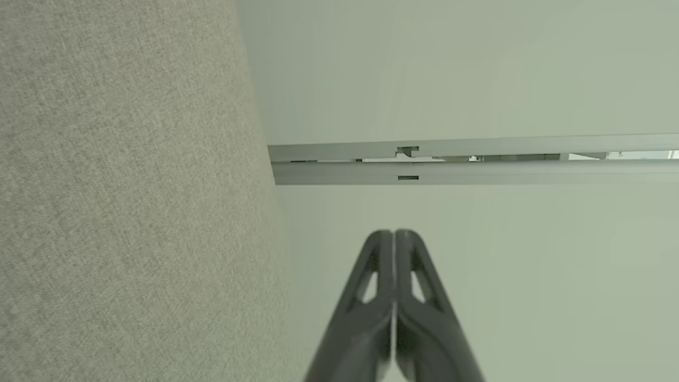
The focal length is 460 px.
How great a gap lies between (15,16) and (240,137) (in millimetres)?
199

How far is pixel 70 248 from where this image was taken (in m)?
0.197

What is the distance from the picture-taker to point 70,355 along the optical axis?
0.194 meters

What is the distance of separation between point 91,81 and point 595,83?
673 millimetres

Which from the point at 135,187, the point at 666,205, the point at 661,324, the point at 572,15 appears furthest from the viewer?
the point at 661,324

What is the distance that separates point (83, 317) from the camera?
202 mm

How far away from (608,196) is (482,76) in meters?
0.305

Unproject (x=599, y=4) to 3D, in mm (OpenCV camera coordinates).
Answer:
(364, -263, 605)

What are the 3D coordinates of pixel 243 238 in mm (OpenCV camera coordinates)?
(-73, 37, 360)

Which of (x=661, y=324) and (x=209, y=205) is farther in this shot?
(x=661, y=324)

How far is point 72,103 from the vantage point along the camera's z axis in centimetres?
20.4

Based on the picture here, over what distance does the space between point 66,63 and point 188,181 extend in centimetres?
10.1

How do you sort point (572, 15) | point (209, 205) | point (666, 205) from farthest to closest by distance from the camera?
1. point (666, 205)
2. point (572, 15)
3. point (209, 205)

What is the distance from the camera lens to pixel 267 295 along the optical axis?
406 millimetres

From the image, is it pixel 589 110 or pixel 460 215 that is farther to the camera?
pixel 460 215

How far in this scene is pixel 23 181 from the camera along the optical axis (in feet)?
0.587

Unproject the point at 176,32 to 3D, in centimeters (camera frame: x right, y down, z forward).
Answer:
(-9.7, -9.6, 28.6)

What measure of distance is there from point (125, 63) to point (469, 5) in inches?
20.49

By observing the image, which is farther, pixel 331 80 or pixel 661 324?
pixel 661 324

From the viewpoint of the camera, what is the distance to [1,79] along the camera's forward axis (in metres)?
0.172

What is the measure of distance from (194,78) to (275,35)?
1.335 feet

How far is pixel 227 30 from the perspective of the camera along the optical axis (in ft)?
1.193

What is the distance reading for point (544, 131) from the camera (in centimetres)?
68.7
